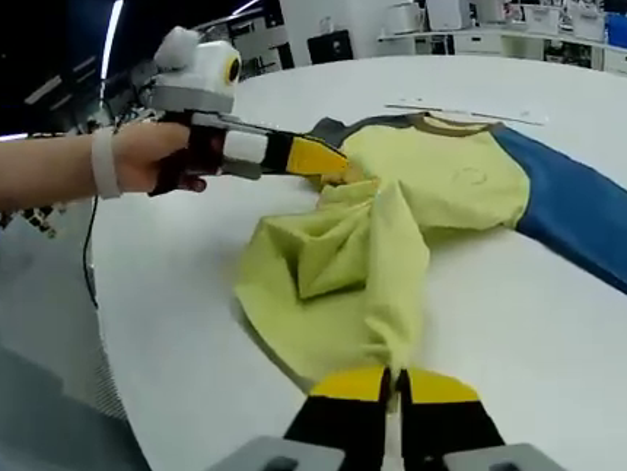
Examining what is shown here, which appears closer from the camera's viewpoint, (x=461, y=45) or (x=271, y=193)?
(x=271, y=193)

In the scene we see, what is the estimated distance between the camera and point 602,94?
36.6 cm

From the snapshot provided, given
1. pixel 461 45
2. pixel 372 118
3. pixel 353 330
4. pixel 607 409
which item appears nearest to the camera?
pixel 607 409

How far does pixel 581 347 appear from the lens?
0.116m

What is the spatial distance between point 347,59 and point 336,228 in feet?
9.230

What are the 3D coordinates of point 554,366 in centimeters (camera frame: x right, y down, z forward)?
(12.4, 7.5, 11.7)

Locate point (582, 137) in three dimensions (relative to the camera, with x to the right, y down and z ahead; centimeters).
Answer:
(33.8, -12.8, 26.8)

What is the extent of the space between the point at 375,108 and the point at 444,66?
0.396 meters

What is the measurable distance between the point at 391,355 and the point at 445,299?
8.6 cm

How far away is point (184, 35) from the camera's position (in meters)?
0.206

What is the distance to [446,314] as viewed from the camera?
173mm

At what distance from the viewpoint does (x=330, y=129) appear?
0.461 m

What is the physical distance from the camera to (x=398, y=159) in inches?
12.86

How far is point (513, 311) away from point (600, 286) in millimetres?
69

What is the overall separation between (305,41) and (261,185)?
314.6 cm

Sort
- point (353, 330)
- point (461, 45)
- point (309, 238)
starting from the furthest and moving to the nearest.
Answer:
point (461, 45) → point (309, 238) → point (353, 330)

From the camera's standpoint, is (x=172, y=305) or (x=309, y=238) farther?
(x=172, y=305)

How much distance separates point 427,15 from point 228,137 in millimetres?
2551

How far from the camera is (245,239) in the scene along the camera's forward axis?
310mm

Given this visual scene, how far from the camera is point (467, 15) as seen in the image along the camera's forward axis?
1784 millimetres

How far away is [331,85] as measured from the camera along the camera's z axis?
0.815m

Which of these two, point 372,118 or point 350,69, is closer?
point 372,118

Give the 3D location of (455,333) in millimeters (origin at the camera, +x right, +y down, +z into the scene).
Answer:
(81, 59, 161)
